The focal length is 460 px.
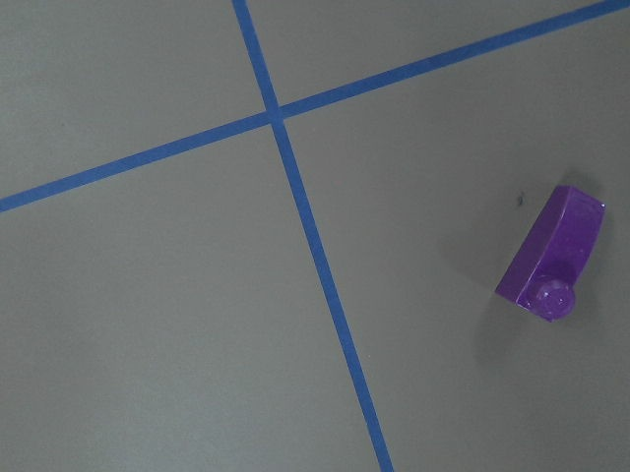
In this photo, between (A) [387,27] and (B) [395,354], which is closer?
(A) [387,27]

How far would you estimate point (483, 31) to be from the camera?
34.0 cm

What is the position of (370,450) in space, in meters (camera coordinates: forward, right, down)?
(0.371, 0.045, 0.172)

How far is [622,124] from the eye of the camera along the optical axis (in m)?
0.34

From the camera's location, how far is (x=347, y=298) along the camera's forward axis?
1.182 ft

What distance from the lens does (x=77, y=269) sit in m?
0.36

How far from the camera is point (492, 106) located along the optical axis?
0.34 meters

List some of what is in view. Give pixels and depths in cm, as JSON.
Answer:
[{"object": "purple brick", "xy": [551, 258], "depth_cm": 31.6}]

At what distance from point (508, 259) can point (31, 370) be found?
392 millimetres

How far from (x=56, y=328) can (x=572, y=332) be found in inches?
16.15

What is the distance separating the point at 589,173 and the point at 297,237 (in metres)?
0.23

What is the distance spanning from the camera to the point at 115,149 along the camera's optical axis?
0.35 meters

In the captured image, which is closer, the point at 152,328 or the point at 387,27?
the point at 387,27

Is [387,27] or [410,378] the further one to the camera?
[410,378]

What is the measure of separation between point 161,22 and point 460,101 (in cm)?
23.3

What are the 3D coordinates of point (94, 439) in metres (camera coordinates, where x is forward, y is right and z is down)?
(0.376, -0.182, 0.165)

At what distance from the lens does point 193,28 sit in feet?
1.13

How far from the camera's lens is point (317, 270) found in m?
0.36
